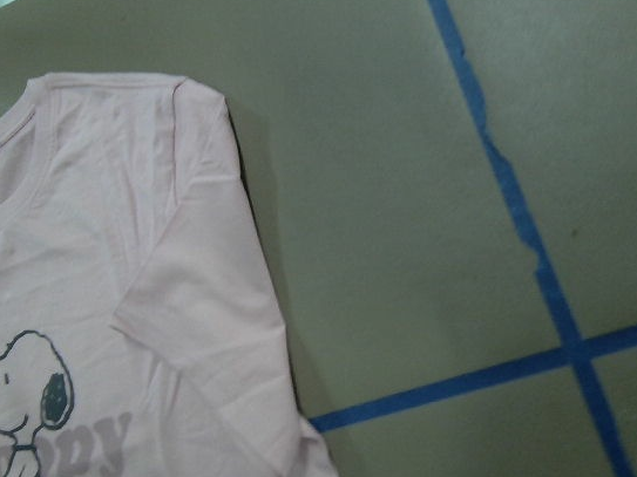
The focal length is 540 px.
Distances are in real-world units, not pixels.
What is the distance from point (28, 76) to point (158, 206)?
0.593ft

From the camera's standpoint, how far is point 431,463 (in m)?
0.289

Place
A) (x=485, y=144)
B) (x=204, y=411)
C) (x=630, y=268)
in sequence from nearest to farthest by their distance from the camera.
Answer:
(x=630, y=268) → (x=485, y=144) → (x=204, y=411)

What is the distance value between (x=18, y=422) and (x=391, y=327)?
11.92 inches

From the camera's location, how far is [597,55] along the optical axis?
280 millimetres

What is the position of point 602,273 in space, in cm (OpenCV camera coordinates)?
(14.2, 1.8, 26.6)

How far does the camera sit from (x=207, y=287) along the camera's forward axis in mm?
357

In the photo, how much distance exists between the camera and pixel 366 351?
1.022ft

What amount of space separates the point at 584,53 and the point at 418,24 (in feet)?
0.311

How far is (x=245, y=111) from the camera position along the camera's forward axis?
365 mm

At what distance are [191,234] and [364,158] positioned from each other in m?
0.127

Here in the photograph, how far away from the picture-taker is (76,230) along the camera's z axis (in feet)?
1.351

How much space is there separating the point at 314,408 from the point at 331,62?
0.699 ft

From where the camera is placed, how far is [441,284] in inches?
11.74

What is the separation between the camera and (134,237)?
39.0cm

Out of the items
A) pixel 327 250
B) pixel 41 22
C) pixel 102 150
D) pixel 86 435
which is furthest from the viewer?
pixel 41 22

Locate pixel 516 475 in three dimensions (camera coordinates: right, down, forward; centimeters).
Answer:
(10.1, 12.1, 27.1)

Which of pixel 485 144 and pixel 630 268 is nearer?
pixel 630 268

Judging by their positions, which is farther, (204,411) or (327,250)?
(204,411)

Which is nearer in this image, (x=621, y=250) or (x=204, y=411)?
(x=621, y=250)

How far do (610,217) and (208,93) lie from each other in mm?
264

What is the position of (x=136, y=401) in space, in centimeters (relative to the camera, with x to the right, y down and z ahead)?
(-12.4, 11.2, 37.3)

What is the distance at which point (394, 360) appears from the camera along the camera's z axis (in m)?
0.304
